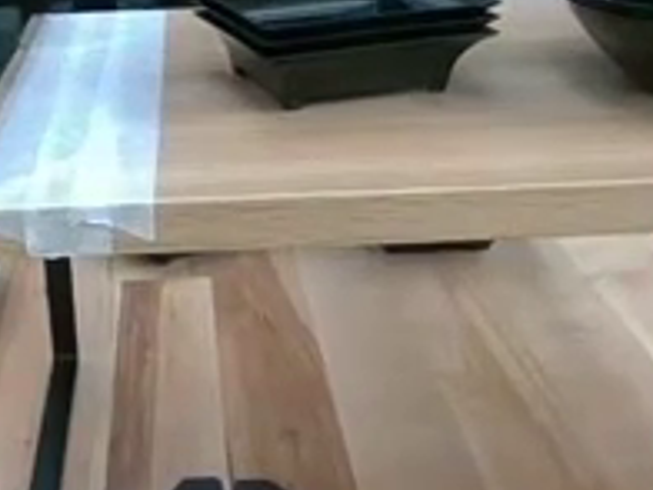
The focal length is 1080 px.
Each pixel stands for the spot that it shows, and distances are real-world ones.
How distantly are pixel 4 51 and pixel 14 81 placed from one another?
22 mm

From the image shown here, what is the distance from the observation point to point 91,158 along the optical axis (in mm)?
247

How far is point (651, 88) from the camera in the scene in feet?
0.937

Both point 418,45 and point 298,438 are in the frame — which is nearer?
point 418,45

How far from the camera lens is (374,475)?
0.390 m

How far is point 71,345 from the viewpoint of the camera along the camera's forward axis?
1.496 ft

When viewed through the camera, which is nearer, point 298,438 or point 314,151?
point 314,151

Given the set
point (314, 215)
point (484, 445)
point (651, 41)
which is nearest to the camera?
point (314, 215)

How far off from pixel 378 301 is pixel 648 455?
0.150m

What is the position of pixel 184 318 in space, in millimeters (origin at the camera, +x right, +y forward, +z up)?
(-67, 499, -34)

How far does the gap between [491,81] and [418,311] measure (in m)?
0.224

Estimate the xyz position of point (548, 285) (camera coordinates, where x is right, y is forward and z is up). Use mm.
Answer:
(100, 534, -20)

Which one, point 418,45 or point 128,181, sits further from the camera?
point 418,45

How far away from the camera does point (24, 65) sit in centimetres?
32.4

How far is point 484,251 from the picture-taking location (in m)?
0.572

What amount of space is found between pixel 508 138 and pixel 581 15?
0.046 m

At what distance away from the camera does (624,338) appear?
19.29 inches

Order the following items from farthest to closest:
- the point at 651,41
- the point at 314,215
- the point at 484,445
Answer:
the point at 484,445 → the point at 651,41 → the point at 314,215

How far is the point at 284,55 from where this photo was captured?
271 millimetres

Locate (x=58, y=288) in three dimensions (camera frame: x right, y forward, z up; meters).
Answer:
(-0.117, 0.461, -0.018)

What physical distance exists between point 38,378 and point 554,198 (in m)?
0.276

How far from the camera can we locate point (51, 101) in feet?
0.947

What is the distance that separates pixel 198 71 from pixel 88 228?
0.348 ft
